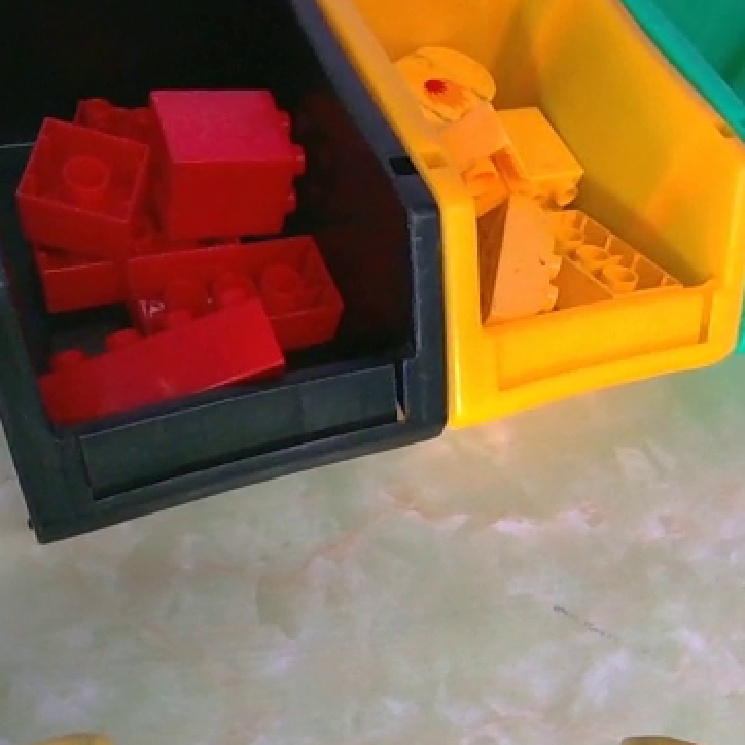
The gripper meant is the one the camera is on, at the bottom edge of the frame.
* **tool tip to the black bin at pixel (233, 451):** 13 centimeters
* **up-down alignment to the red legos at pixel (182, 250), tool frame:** 1 centimeter up
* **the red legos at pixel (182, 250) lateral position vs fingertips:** 6 centimeters to the left
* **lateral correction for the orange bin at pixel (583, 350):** right
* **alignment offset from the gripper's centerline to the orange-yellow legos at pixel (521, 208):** 5 centimeters to the right, then 1 centimeter up
